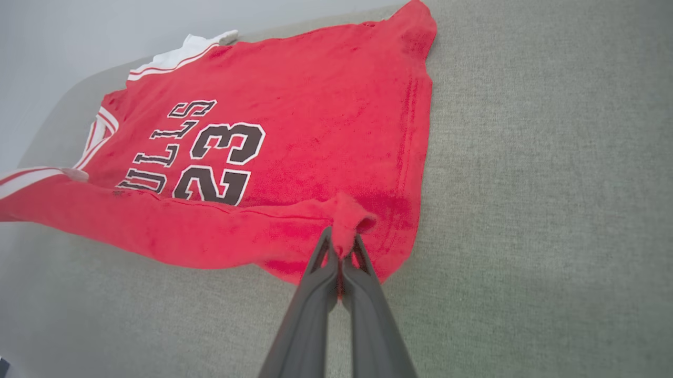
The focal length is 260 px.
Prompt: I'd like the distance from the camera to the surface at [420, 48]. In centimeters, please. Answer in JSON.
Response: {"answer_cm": 22.6}

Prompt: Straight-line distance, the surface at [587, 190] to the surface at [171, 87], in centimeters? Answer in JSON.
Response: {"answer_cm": 43.2}

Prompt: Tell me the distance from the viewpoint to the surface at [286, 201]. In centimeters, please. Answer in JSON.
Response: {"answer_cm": 20.4}

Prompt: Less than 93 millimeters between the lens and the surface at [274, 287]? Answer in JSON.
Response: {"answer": false}

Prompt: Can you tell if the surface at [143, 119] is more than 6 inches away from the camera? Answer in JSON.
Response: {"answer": true}

